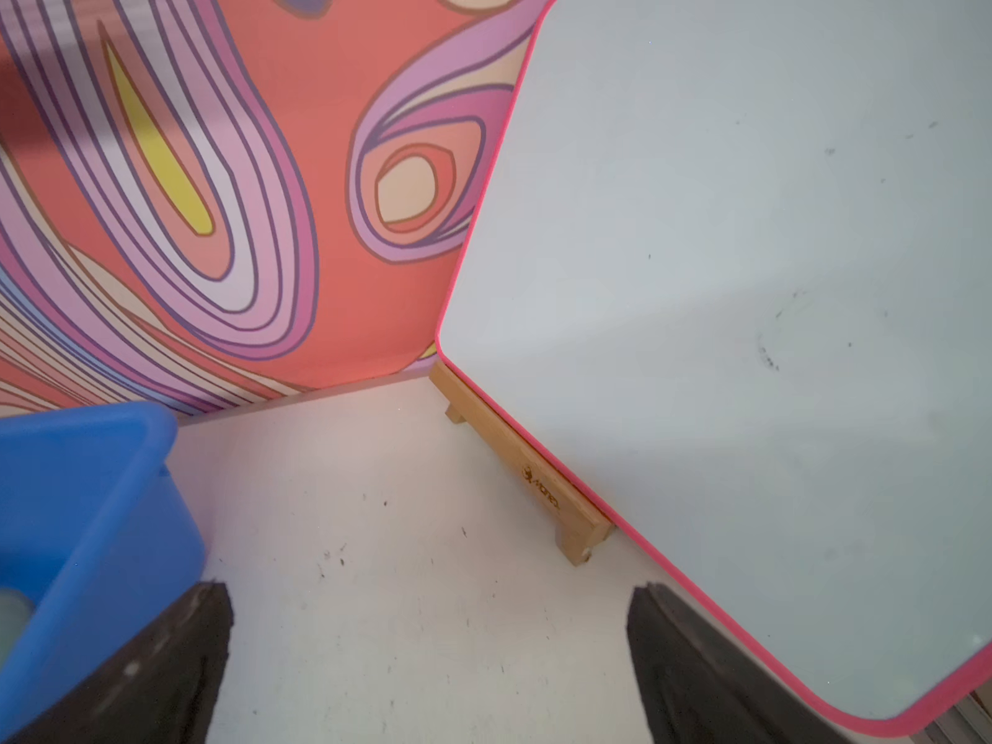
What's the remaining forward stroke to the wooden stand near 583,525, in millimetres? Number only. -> 128
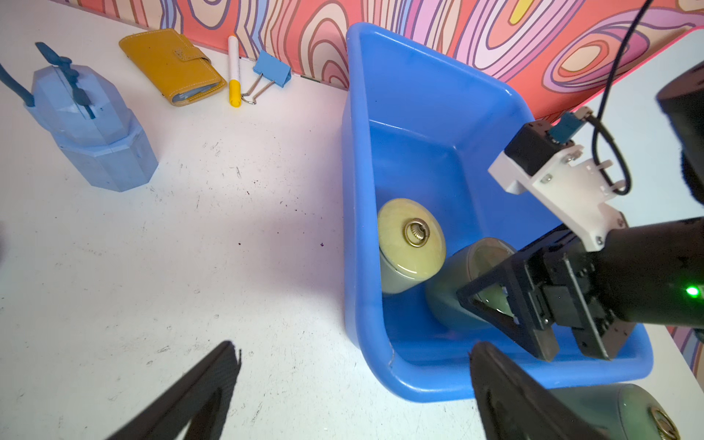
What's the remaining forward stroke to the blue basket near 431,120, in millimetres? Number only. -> 399
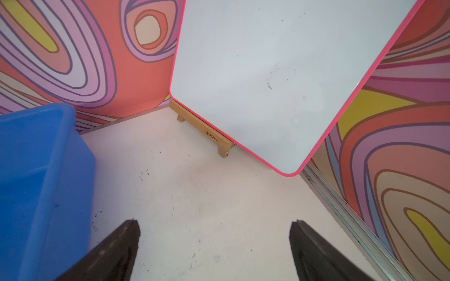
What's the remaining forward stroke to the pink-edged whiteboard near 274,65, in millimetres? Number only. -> 219
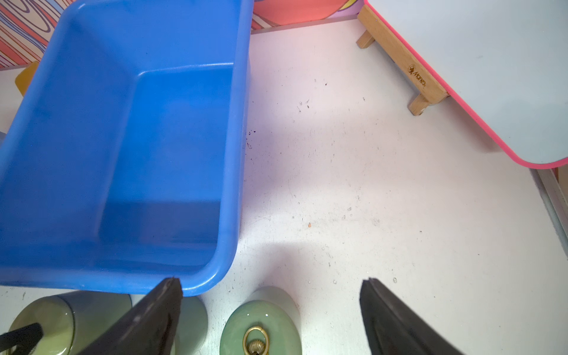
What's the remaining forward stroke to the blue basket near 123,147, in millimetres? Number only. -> 297
